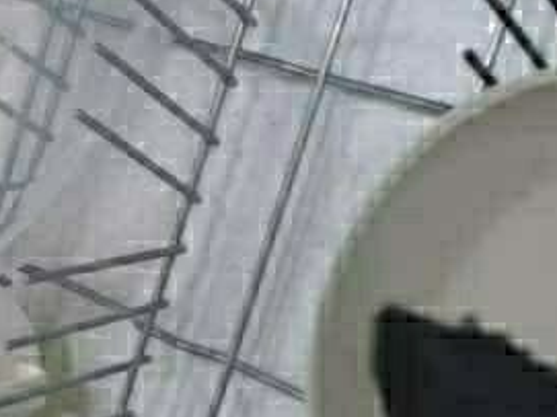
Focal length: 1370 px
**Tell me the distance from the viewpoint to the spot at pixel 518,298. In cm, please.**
about 44.5 cm

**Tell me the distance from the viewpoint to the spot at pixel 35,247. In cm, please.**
about 62.6 cm

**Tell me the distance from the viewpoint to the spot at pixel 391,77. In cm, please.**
about 52.0 cm

